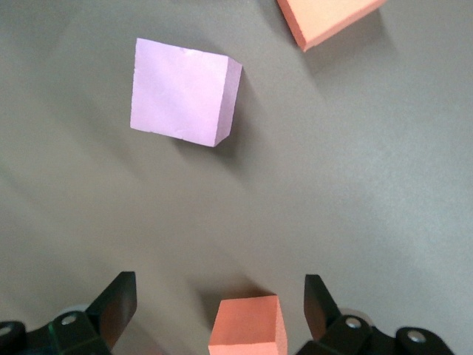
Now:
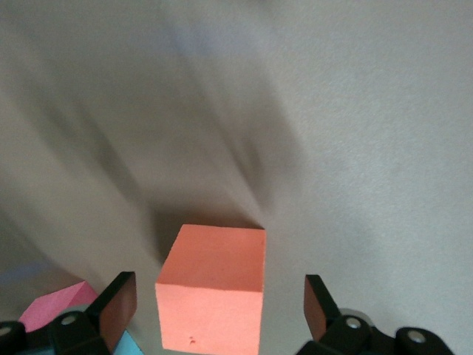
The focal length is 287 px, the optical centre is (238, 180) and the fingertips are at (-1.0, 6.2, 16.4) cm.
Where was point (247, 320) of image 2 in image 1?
out of view
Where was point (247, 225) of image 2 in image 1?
[264, 293]
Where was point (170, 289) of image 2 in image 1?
[217, 348]
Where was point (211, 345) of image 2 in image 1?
out of view
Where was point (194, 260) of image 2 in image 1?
[230, 326]
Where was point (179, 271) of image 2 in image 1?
[222, 335]
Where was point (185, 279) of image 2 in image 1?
[226, 340]
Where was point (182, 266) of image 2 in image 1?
[224, 331]
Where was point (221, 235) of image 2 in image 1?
[247, 304]
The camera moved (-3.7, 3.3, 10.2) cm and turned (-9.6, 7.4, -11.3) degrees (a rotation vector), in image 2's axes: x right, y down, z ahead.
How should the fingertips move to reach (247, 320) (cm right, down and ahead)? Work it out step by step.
In image 1: out of view, so can't triangulate
Estimated depth ~ 16.3 cm
Right of the camera = (x - centre x) * depth / focal length = (247 - 238) * 16.3 / 287 = 0.5 cm
Down from the camera = (y - centre y) * depth / focal length = (320 - 180) * 16.3 / 287 = 8.0 cm
Offset = (right, down, depth) - fingertips = (0.5, 8.0, 16.3) - (-1.0, 6.2, 16.4) = (1.5, 1.8, -0.1) cm
If I closed now, would that point be between the fingertips? maybe
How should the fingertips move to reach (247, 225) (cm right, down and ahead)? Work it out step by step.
In image 1: (264, 293)
Lens distortion: small
Without the rotation = (264, 293) rotated by (9.6, -7.4, 11.3) degrees = (210, 240)
Disparity in x = 210 - 247 = -37 px
Pixels from centre = 210 - 238 = -28 px
Depth = (focal length * move right - pixels from centre * move ahead) / disparity = (287 * (-3.7) - (-28) * 10.2) / (-37) = (-1061.9 - (-285.6)) / (-37) = -776.3 / (-37) = 21.0 cm
Right of the camera = (x - centre x) * depth / focal length = (247 - 238) * 21.0 / 287 = 0.7 cm
Down from the camera = (y - centre y) * depth / focal length = (225 - 180) * 21.0 / 287 = 3.3 cm
Offset = (right, down, depth) - fingertips = (0.7, 3.3, 21.0) - (-1.0, 6.2, 16.4) = (1.7, -2.9, 4.6) cm
If I closed now, would that point be between the fingertips? no
